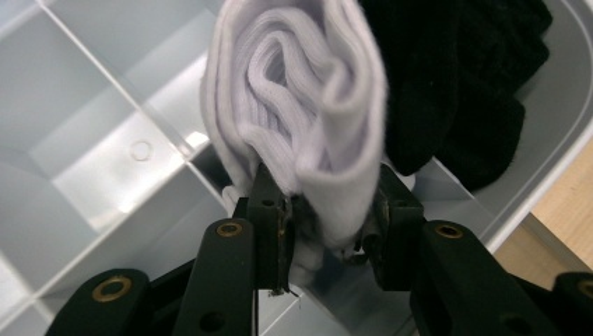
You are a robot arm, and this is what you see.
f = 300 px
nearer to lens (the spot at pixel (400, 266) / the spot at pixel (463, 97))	the spot at pixel (400, 266)
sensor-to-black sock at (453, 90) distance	3.5 inches
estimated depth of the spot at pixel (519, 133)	3.6 inches
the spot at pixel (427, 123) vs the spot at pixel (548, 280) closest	the spot at pixel (427, 123)
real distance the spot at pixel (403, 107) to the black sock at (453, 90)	0.6 inches
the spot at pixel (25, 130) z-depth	5.6 inches
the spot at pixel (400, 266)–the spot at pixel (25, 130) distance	6.8 inches
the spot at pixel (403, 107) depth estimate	3.8 inches
